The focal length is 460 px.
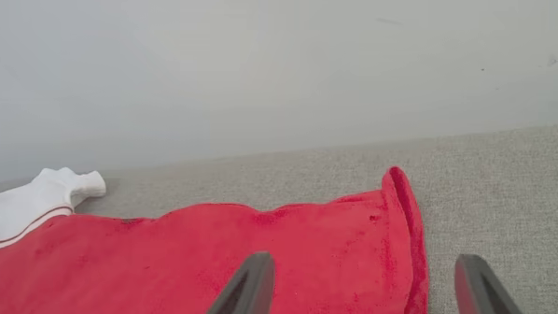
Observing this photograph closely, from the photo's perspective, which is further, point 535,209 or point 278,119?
point 278,119

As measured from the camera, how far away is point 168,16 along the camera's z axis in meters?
0.50

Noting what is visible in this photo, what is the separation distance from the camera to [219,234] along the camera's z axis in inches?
12.28

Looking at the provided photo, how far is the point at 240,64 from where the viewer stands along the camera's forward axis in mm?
520

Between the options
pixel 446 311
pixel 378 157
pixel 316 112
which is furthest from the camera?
pixel 316 112

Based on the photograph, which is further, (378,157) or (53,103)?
(53,103)

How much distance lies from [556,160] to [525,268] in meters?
0.09

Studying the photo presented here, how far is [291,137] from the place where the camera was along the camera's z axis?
0.57 m

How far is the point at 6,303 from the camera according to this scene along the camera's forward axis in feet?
1.10

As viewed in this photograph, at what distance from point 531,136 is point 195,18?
0.35 metres

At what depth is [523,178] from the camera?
26.9cm

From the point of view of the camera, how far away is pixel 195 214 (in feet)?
1.10

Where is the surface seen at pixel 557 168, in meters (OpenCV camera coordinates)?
(0.175, 0.007, 0.268)

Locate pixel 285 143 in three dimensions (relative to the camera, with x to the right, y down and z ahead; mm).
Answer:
(10, -15, 581)

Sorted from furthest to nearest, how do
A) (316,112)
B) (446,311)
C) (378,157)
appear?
(316,112)
(378,157)
(446,311)

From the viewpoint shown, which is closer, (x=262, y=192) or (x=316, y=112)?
(x=262, y=192)

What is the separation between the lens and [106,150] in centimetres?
67.1

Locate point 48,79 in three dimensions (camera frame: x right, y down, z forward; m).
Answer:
(-0.270, -0.090, 0.605)

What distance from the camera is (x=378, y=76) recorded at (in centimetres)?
48.3

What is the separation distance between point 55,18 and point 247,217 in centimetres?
36.3

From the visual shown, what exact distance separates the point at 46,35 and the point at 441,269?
0.51 metres

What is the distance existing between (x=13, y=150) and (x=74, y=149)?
86 millimetres

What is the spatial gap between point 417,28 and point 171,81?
285 mm
